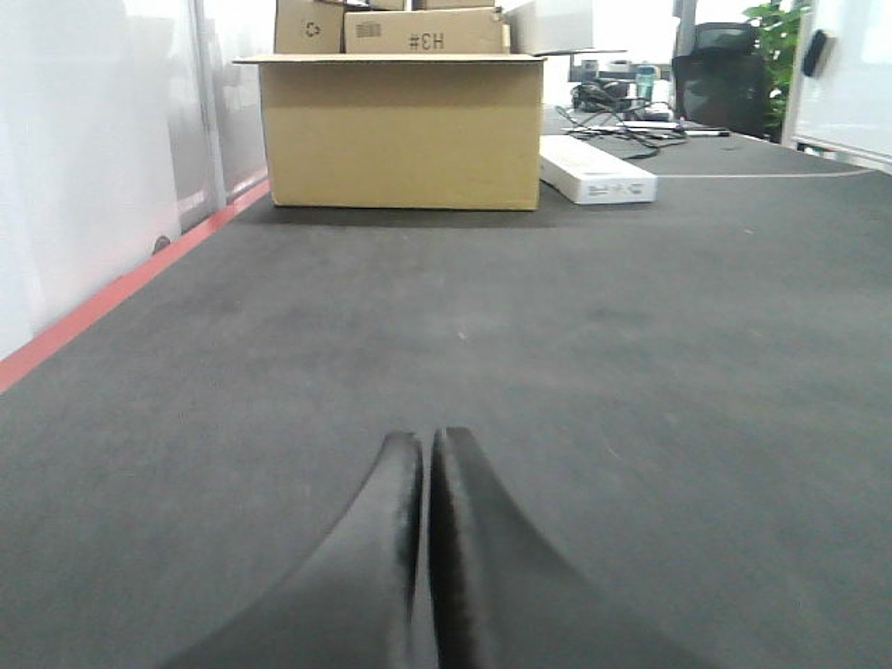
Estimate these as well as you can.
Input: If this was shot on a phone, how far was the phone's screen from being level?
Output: Roughly 67°
